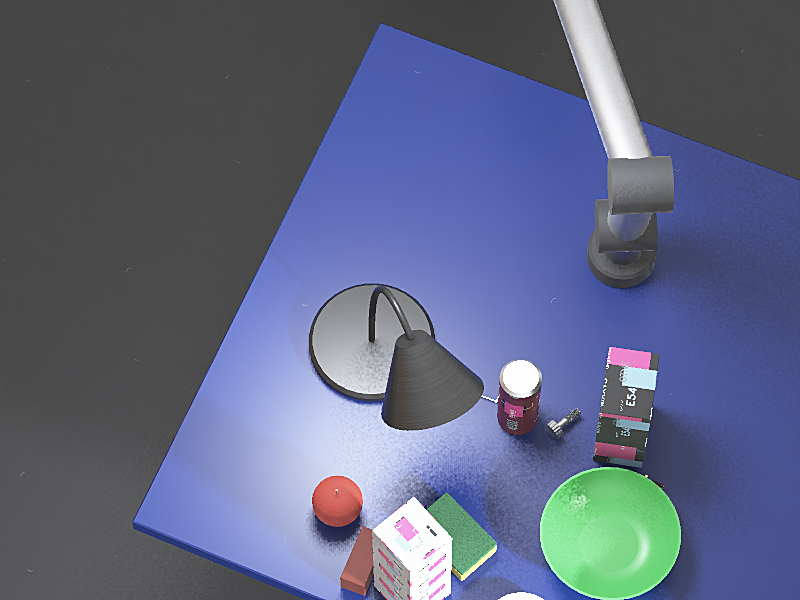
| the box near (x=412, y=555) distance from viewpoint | 3.6 meters |
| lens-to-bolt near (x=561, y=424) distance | 3.8 meters |
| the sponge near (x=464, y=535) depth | 3.8 meters |
